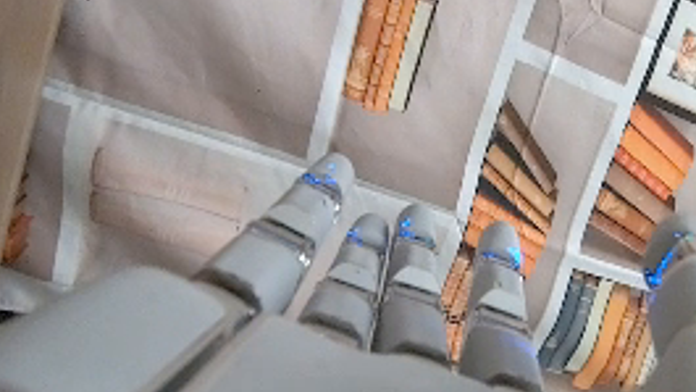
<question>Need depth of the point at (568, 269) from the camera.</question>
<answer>60.8 cm.</answer>
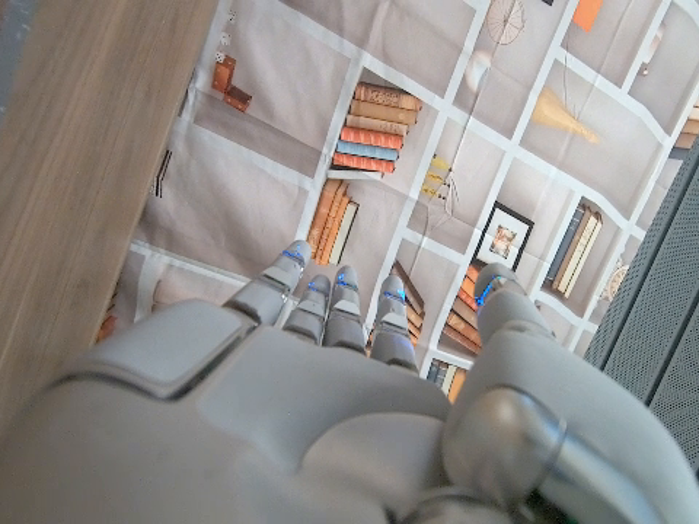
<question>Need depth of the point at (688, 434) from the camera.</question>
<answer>100.6 cm.</answer>
